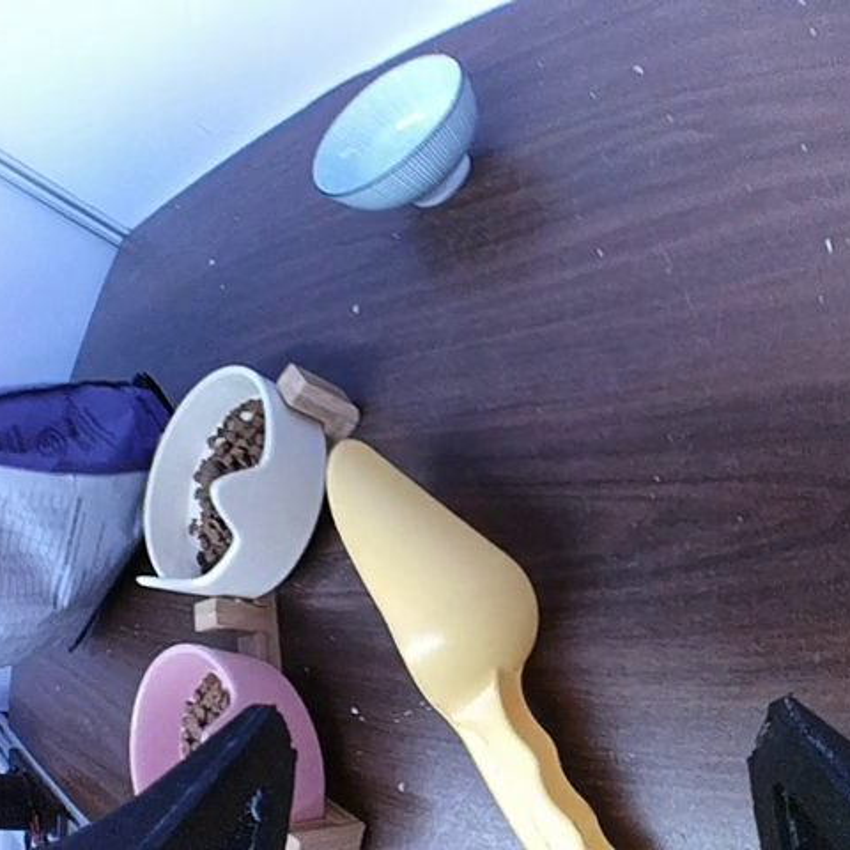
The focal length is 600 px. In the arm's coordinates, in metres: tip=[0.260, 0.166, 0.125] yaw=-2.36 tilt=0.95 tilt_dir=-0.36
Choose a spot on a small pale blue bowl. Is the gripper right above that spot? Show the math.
Small pale blue bowl: at (422, 167)
Where the gripper would land: (698, 699)
Gap right in the image ≈ -0.096 m
Gap up in the image ≈ 0.256 m
Image right, in the arm's axes = (cos(yaw), sin(yaw)) = (cos(-2.36), sin(-2.36)) = (-0.710, -0.704)
Image up, in the arm's axes = (-sin(yaw), cos(yaw)) = (0.704, -0.710)
Move = gap right × image right + gap up × image up = -0.096 × (-0.710, -0.704) + 0.256 × (0.704, -0.710) = (0.248, -0.114) m
Target = tip + move = (0.260, 0.166) + (0.248, -0.114) = (0.508, 0.052) m
Length of the move = √(0.248² + (-0.114)²) = 0.273 m
Lined up (within 0.02 m)? 0.273 ≥ 0.02, so no
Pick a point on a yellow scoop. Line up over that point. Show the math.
Yellow scoop: at (457, 606)
Where the gripper would land: (698, 699)
Gap right in the image ≈ -0.063 m
Gap up in the image ≈ 0.034 m
Image right, in the arm's axes = (cos(yaw), sin(yaw)) = (cos(-2.36), sin(-2.36)) = (-0.710, -0.704)
Image up, in the arm's axes = (-sin(yaw), cos(yaw)) = (0.704, -0.710)
Move = gap right × image right + gap up × image up = -0.063 × (-0.710, -0.704) + 0.034 × (0.704, -0.710) = (0.069, 0.020) m
Target = tip + move = (0.260, 0.166) + (0.069, 0.020) = (0.329, 0.186) m
Length of the move = √(0.069² + 0.020²) = 0.072 m
Lined up before moving (within 0.02 m)? 0.072 ≥ 0.02, so no
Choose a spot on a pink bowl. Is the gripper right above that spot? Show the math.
Pink bowl: at (177, 672)
Where the gripper would land: (698, 699)
Gap right in the image ≈ -0.255 m
Gap up in the image ≈ 0.001 m
Image right, in the arm's axes = (cos(yaw), sin(yaw)) = (cos(-2.36), sin(-2.36)) = (-0.710, -0.704)
Image up, in the arm's axes = (-sin(yaw), cos(yaw)) = (0.704, -0.710)
Move = gap right × image right + gap up × image up = -0.255 × (-0.710, -0.704) + 0.001 × (0.704, -0.710) = (0.182, 0.179) m
Target = tip + move = (0.260, 0.166) + (0.182, 0.179) = (0.442, 0.345) m
Length of the move = √(0.182² + 0.179²) = 0.255 m
Lined up (within 0.02 m)? 0.255 ≥ 0.02, so no
